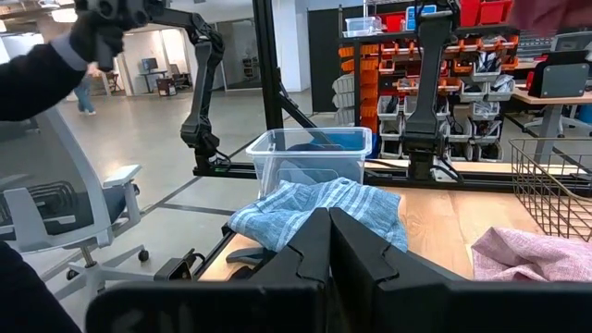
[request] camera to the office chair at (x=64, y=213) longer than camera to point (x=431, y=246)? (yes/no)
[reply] yes
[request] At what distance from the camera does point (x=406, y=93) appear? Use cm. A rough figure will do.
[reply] 229 cm
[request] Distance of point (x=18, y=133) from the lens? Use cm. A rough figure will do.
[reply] 112 cm
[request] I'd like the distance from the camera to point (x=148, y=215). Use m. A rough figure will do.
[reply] 2.42 m
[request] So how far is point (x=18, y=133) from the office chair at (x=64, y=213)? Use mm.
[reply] 349 mm
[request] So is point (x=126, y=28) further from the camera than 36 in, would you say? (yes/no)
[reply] no
